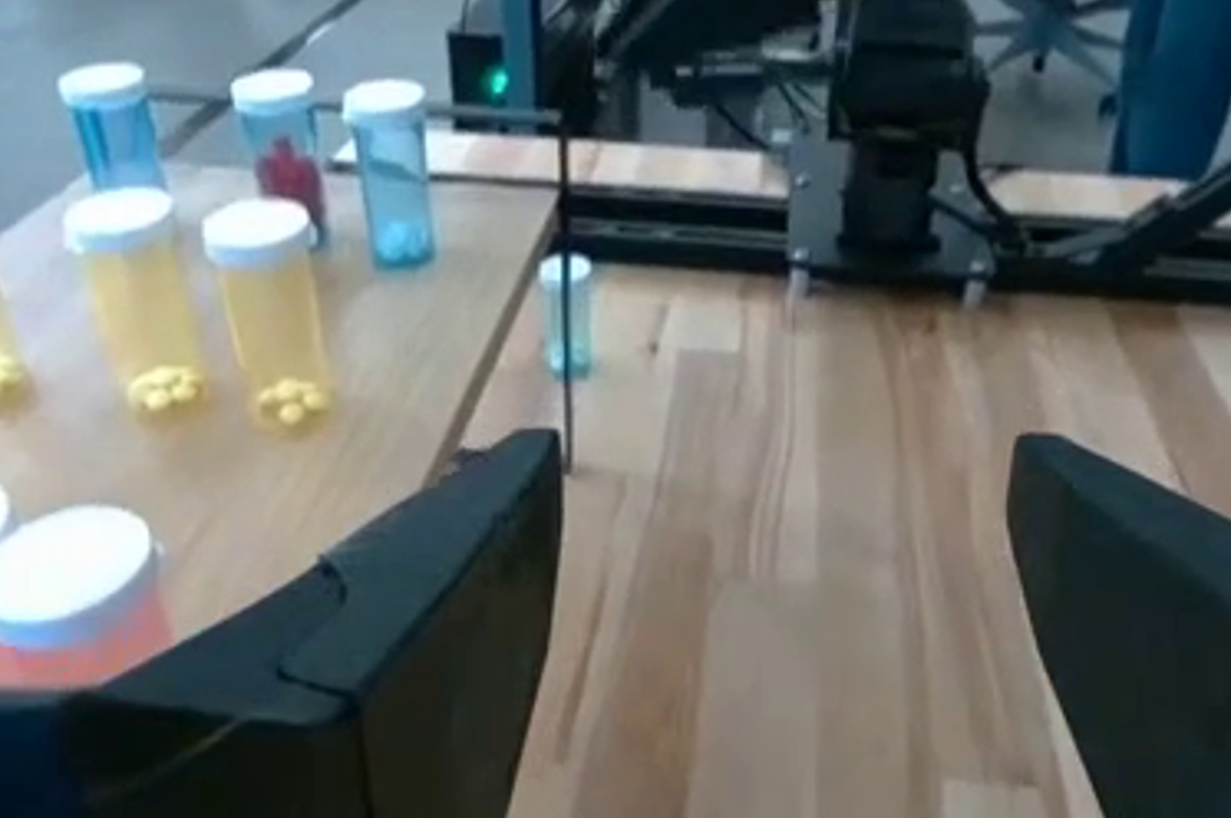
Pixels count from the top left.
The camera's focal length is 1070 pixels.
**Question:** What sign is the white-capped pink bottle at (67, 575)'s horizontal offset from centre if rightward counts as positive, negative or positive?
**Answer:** Negative

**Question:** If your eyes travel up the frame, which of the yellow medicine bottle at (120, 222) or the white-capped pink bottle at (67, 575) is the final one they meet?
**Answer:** The yellow medicine bottle

